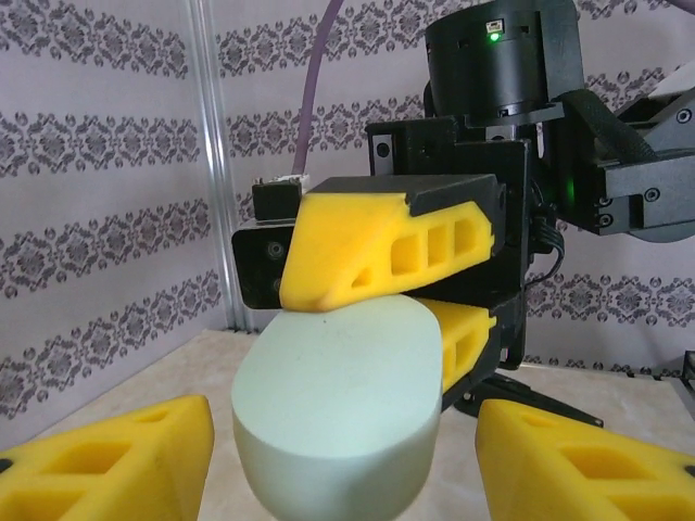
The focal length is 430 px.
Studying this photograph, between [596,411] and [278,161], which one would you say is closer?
[596,411]

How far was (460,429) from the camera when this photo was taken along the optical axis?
46.5cm

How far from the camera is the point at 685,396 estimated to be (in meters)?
0.497

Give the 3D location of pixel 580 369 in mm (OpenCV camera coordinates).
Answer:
(320, 146, 570)

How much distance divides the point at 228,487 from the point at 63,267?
1.141ft

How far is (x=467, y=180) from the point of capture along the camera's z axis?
11.4cm

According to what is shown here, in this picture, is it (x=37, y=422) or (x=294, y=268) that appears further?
(x=37, y=422)

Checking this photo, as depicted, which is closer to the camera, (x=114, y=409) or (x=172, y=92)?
(x=114, y=409)

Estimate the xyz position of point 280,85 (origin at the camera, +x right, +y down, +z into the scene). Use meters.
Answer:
(-0.104, -0.292, 0.706)

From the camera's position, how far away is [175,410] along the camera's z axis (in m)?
0.084

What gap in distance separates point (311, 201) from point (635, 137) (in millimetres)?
162

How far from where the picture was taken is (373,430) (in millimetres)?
69

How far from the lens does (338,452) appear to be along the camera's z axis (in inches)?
2.64

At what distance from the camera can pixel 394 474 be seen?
0.069m

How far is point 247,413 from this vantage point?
0.243 ft

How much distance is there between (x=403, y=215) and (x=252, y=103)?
0.707m

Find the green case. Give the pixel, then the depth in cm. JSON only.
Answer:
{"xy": [338, 413], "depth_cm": 7.2}

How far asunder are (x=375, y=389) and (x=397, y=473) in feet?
0.046
